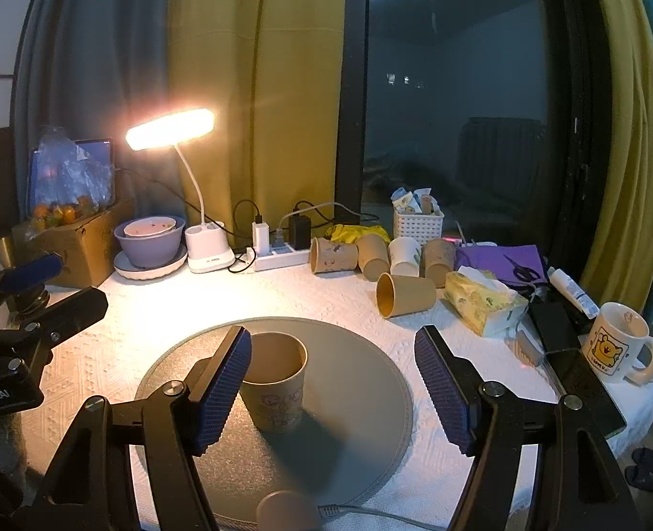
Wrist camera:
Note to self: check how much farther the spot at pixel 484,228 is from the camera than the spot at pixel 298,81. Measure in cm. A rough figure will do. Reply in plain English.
39 centimeters more distance.

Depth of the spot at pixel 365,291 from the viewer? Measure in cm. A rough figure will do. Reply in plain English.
The spot at pixel 365,291 sits about 53 centimeters away.

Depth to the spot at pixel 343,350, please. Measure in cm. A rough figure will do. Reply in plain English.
Somewhere near 38 centimeters.

